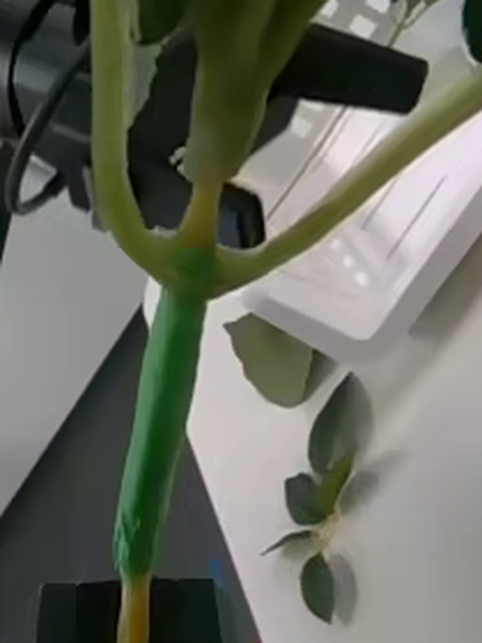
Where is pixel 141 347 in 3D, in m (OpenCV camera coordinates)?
(-0.302, 0.076, 2.761)

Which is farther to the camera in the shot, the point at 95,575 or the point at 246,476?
the point at 95,575

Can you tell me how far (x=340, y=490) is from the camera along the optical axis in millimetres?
641

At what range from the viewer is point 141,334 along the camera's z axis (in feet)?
9.185

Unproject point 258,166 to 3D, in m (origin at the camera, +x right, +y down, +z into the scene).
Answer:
(0.015, -0.136, 0.791)

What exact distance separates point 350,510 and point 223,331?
10.12 inches

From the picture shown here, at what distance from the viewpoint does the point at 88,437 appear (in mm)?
2858

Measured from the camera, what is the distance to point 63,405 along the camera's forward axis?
2952 millimetres

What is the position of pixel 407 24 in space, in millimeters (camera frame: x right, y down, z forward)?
(137, -242, 733)

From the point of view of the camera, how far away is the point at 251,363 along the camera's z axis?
0.752 meters

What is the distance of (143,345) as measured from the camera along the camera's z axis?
2.749 meters

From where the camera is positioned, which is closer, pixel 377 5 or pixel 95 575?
pixel 377 5

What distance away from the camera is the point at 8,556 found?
10.007 ft

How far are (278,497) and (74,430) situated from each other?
2.339 meters

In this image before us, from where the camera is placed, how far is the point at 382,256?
67.0cm

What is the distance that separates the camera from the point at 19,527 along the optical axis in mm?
3040

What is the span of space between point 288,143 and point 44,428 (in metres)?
2.342

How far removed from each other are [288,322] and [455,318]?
106 millimetres

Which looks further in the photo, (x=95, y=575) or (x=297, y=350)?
(x=95, y=575)

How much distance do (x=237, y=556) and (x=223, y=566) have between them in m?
1.435

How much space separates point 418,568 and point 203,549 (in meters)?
1.665
